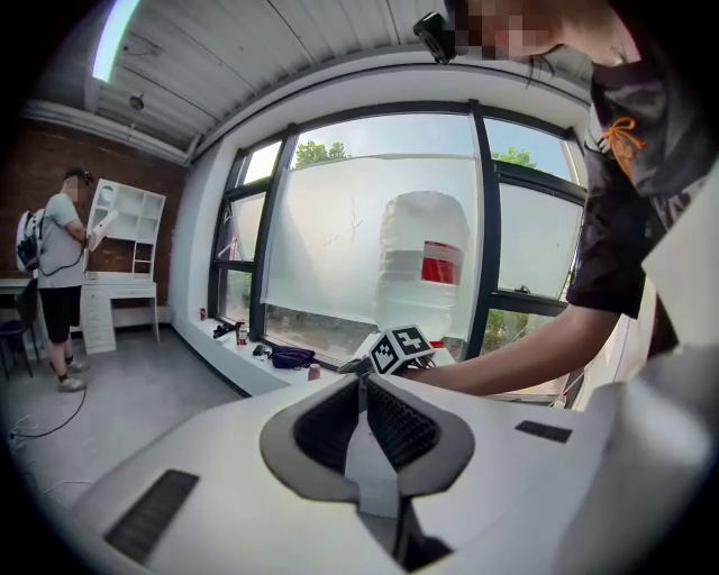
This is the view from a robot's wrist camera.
> Pick the farther one: the point at (x=252, y=268) or the point at (x=287, y=357).
A: the point at (x=287, y=357)
B: the point at (x=252, y=268)
B
> Ranking the point at (x=305, y=162) and the point at (x=384, y=297) by distance from the camera, which comes out farther?
A: the point at (x=305, y=162)
B: the point at (x=384, y=297)
A
> Where along the depth axis is the point at (x=394, y=255), counting from the camera?
A: 26 cm
B: 45 cm
C: 15 cm
B
